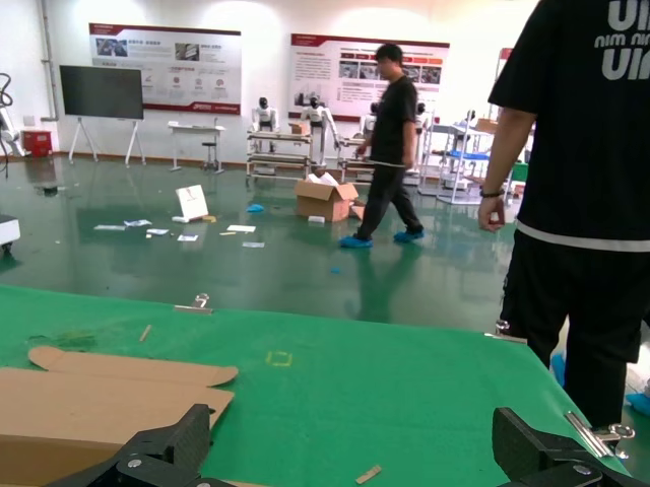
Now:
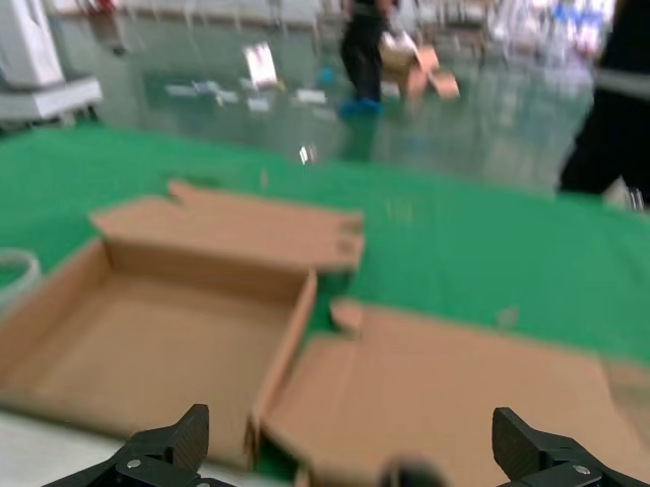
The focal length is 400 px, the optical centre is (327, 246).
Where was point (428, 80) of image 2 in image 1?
[350, 210]
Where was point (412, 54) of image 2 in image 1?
[334, 190]
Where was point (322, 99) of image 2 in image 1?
[252, 232]
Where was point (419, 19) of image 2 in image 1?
[341, 159]
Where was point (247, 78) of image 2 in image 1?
[179, 216]
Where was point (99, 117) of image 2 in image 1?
[16, 259]
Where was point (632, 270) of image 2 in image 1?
[496, 402]
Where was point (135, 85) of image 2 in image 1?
[63, 225]
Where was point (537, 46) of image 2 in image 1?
[442, 176]
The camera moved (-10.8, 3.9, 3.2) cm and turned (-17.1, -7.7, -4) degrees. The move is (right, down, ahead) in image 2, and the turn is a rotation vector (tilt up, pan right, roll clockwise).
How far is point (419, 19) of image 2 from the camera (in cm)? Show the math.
Match in image 1: (341, 159)
Lens distortion: small
Without the rotation = (341, 159) rotated by (17.1, 7.7, 4) degrees = (412, 22)
Shift in x = 412 − 419 = -7 px, too small to triangulate
Estimated depth ≈ 577.4 cm
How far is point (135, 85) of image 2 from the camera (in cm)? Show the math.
Match in image 1: (63, 225)
Lens distortion: small
Without the rotation = (63, 225) rotated by (17.1, 7.7, 4) degrees = (126, 89)
Shift in x = 126 − 135 = -9 px, too small to triangulate
Estimated depth ≈ 373.5 cm
